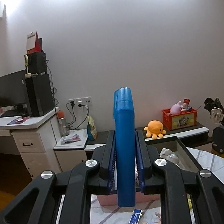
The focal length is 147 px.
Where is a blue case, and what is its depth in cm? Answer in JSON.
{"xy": [125, 145], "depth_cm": 10.1}
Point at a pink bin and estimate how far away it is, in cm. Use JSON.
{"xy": [106, 199], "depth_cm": 28.6}
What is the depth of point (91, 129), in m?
1.324
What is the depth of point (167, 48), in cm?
141.3
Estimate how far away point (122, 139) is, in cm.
10.3
